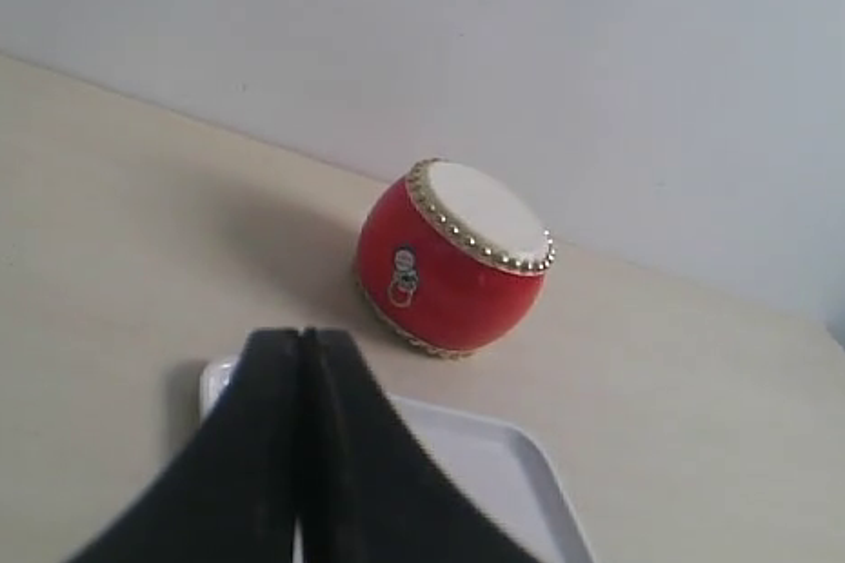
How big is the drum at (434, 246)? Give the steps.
Physical size: about 13.3 cm
Endpoints: (379, 200), (521, 319)
Size in pixels = sqrt((521 - 379)^2 + (319 - 200)^2) = 185 px
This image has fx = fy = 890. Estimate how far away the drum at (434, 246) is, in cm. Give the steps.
Distance = focal length * physical size / size in pixels = 890 * 13.3 / 185 = 64.0 cm
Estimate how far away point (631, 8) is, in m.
0.768
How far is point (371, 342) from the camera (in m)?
0.642
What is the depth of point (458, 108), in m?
0.807
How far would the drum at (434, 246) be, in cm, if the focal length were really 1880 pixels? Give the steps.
Distance = focal length * physical size / size in pixels = 1880 * 13.3 / 185 = 135.2 cm
